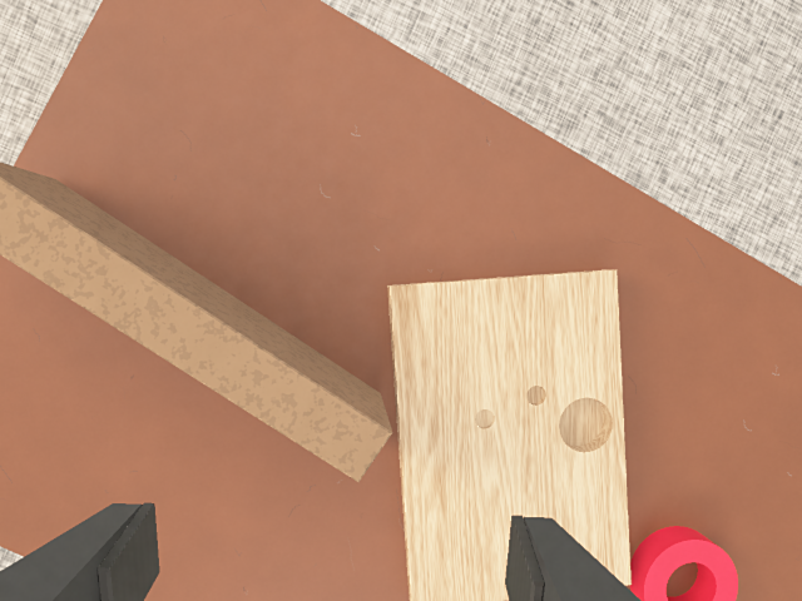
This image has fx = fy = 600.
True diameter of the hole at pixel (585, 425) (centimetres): 3.2
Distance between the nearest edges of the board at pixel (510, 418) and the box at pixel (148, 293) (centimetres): 0.8
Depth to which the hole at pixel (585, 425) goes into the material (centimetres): 1.2
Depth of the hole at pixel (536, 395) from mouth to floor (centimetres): 0.5
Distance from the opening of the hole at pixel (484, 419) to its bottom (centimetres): 0.3
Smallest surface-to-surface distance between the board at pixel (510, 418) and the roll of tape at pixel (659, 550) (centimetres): 0.6
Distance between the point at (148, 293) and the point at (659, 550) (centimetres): 32.0
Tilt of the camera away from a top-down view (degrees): 7
